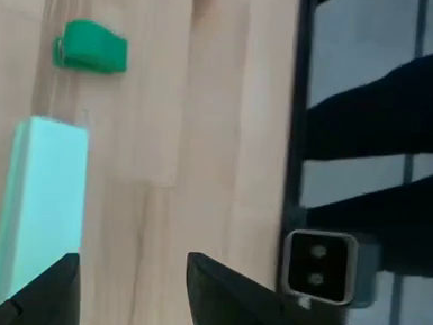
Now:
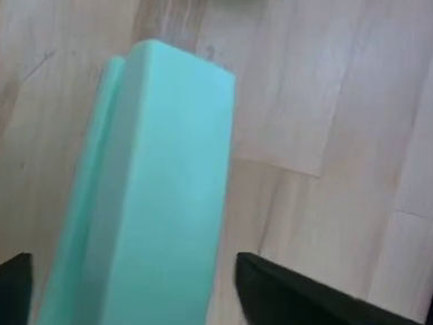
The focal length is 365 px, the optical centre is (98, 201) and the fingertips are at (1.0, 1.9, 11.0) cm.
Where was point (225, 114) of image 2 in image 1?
[82, 161]
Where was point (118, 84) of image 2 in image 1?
[20, 144]
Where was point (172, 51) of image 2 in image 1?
[47, 123]
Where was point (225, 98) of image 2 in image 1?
[82, 150]
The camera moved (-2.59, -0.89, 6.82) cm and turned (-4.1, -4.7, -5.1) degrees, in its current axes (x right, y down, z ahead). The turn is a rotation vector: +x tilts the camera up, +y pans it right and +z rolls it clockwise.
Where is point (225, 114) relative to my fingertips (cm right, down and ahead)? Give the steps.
In image 1: (82, 161)
Lens distortion: small
Corrected for the turn = (82, 161) rotated by (4.1, 4.7, 5.1) degrees = (117, 134)
Shift in x = 117 − 225 = -108 px
Pixels from centre = 117 − 98 = 19 px
Depth = (focal length × move right − pixels from centre × move ahead) ÷ shift = (365 × (-2.59) − 19 × 6.82) ÷ (-108) = (-945.35 − 129.58) ÷ (-108) = -1074.93 ÷ (-108) = 10.0 cm
Right of the camera = (x − centre x) × depth ÷ focal length = (225 − 98) × 10.0 ÷ 365 = 3.5 cm
Down from the camera = (y − centre y) × depth ÷ focal length = (114 − 201) × 10.0 ÷ 365 = -2.4 cm
From the fingertips = (right, down, depth) − fingertips = (3.5, -2.4, 10.0) − (1.0, 1.9, 11.0) = (2.5, -4.3, -1.0) cm
Between the fingers? no
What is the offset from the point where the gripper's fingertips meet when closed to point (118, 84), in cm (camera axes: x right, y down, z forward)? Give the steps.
In image 1: (20, 144)
Lens distortion: small
Corrected for the turn = (20, 144) rotated by (4.1, 4.7, 5.1) degrees = (56, 112)
Shift in x = 56 − 118 = -62 px
Pixels from centre = 56 − 98 = -42 px
Depth = (focal length × move right − pixels from centre × move ahead) ÷ shift = (365 × (-2.59) − (-42) × 6.82) ÷ (-62) = (-945.35 − (-286.44)) ÷ (-62) = -658.91 ÷ (-62) = 10.6 cm
Right of the camera = (x − centre x) × depth ÷ focal length = (118 − 98) × 10.6 ÷ 365 = 0.6 cm
Down from the camera = (y − centre y) × depth ÷ focal length = (84 − 201) × 10.6 ÷ 365 = -3.4 cm
From the fingertips = (right, down, depth) − fingertips = (0.6, -3.4, 10.6) − (1.0, 1.9, 11.0) = (-0.4, -5.3, -0.4) cm
Between the fingers? no
